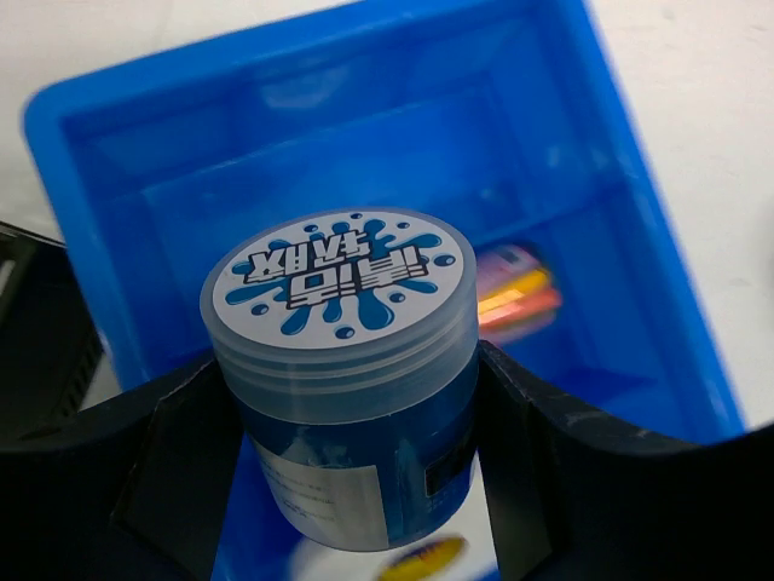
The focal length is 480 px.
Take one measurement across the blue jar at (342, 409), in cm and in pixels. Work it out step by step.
True size ≈ 8.6 cm
Endpoints: (335, 212), (347, 549)
Size in pixels = √((347 − 335)² + (549 − 212)²) = 337 px
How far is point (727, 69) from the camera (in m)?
0.29
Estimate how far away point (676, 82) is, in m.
0.28
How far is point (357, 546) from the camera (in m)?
0.12
